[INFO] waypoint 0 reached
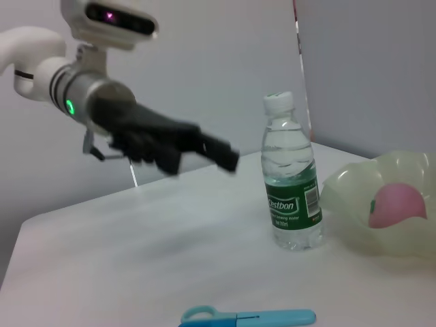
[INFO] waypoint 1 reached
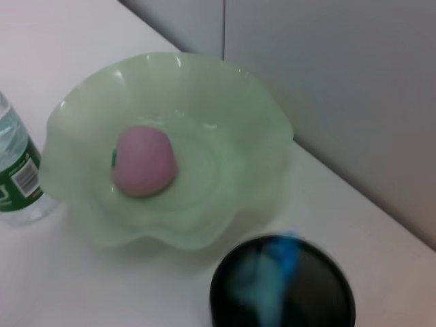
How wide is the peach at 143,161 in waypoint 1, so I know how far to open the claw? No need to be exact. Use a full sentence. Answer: The span of the peach at 143,161 in waypoint 1 from edge to edge is 56 mm.
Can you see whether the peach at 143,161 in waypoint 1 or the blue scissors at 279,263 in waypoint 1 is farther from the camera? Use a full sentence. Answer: When the peach at 143,161 in waypoint 1 and the blue scissors at 279,263 in waypoint 1 are compared by camera distance, the farther is the peach.
